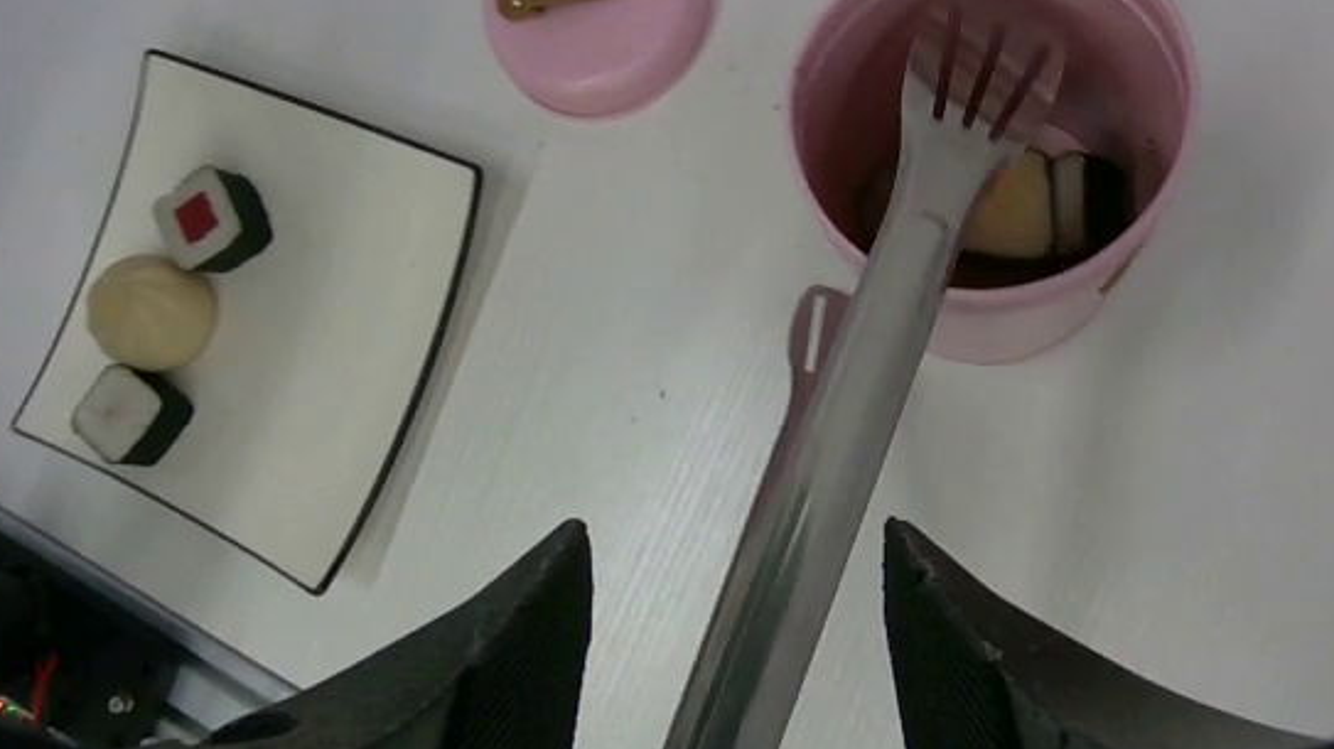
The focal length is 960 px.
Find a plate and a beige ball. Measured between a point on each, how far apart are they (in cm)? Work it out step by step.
Plate: pixel (303, 386), depth ≈ 47.0 cm
Beige ball: pixel (151, 308), depth ≈ 46.1 cm
Difference across the image ≈ 8.0 cm
Depth difference = 47.0 − 46.1 = 0.9 cm
Total distance = √(difference across the image² + depth difference²) = √(8.0² + 0.9²) = 8.1 cm
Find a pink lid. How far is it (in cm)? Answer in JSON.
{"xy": [593, 60], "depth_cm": 42.6}
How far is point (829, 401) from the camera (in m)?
0.22
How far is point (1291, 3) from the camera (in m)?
0.37
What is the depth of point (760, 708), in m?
0.20
